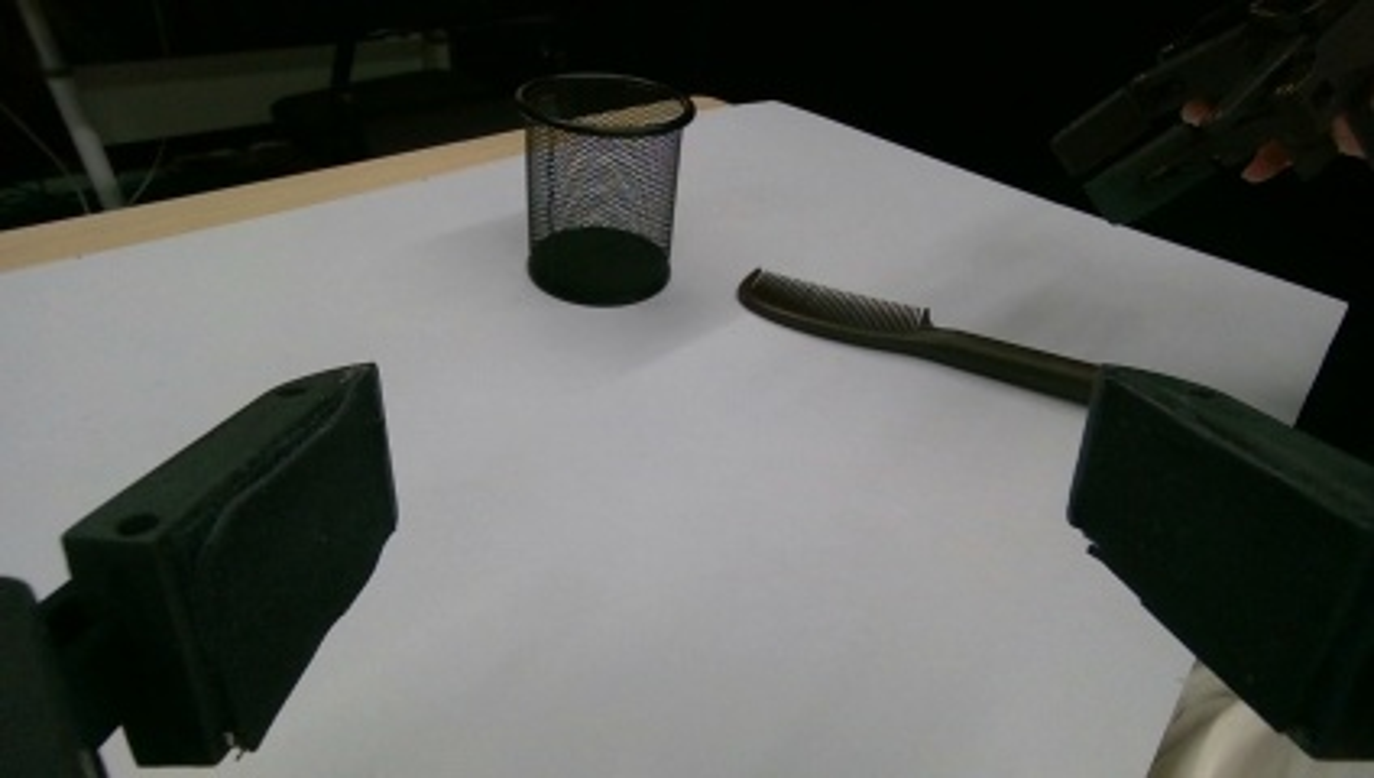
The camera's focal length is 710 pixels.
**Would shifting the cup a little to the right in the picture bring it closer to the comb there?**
Yes

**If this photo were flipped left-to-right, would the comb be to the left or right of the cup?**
Left

